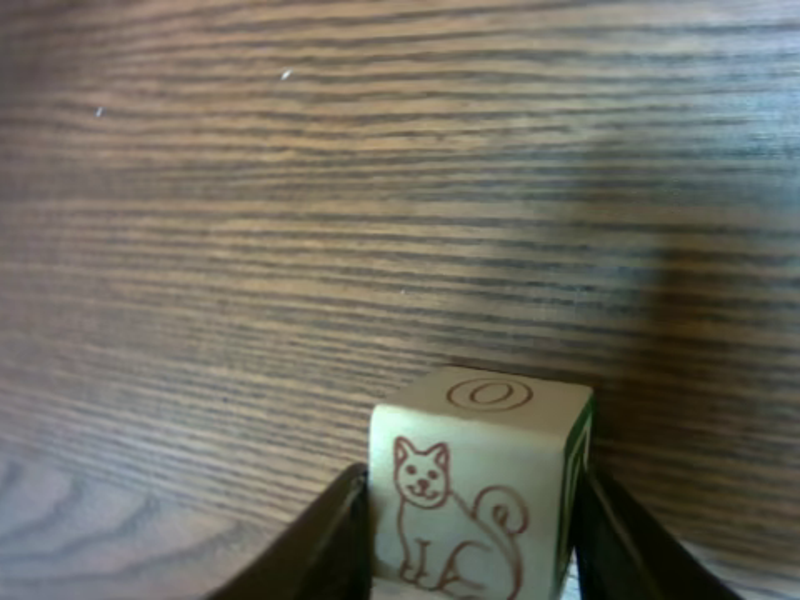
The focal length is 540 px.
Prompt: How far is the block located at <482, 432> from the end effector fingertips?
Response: Something like 0.022 meters.

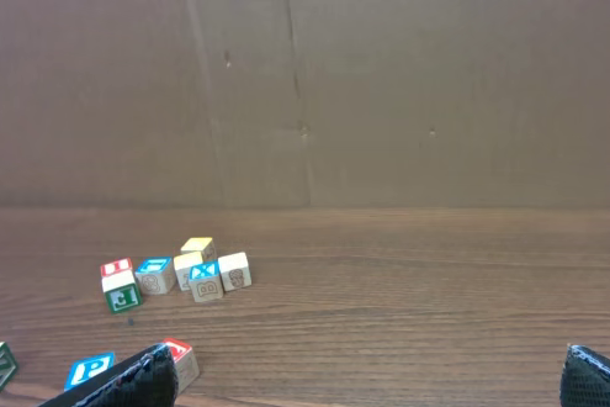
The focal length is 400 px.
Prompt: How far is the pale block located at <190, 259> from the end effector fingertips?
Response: Something like 0.414 meters.

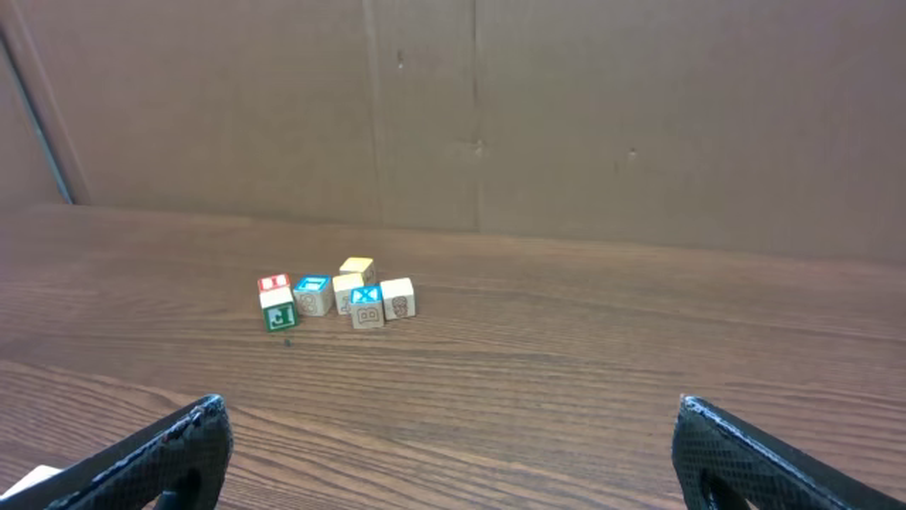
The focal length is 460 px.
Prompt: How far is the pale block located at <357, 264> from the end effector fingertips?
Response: Something like 0.430 meters.

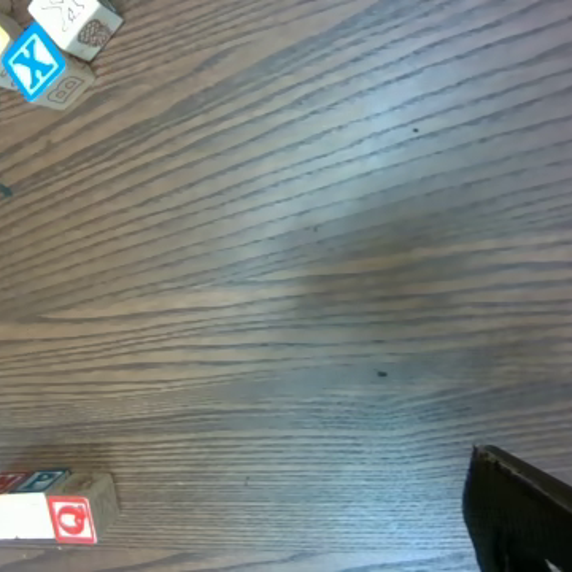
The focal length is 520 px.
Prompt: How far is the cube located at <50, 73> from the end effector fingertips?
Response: Something like 0.237 meters.

